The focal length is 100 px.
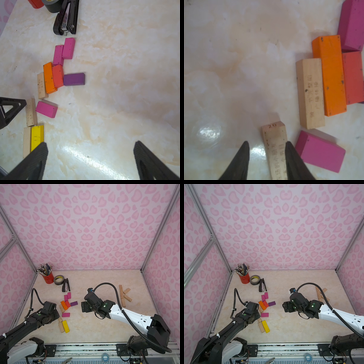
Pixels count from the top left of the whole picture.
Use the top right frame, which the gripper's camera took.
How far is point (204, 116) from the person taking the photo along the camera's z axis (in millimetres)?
101

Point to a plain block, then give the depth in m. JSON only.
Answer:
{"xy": [273, 132], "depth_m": 0.106}

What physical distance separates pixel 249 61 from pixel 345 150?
0.514ft

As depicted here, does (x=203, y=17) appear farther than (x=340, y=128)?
No

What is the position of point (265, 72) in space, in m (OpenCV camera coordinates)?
(-0.010, -0.019, 0.117)

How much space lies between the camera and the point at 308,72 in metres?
0.115

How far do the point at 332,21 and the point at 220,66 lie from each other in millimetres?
151

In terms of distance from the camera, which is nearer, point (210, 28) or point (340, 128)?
point (210, 28)

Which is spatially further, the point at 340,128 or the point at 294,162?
the point at 340,128

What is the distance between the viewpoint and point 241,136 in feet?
0.367

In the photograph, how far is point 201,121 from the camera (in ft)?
0.329

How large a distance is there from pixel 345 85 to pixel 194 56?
172 mm

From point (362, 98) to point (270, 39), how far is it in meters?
0.138

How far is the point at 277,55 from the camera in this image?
0.120 meters

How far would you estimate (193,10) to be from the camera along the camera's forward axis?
0.311 feet

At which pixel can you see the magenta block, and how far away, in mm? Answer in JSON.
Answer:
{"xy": [319, 153], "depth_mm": 122}

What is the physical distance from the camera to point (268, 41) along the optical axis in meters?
0.116

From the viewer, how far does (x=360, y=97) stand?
13.8 centimetres

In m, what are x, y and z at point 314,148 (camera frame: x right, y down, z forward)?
(0.046, 0.063, 0.120)
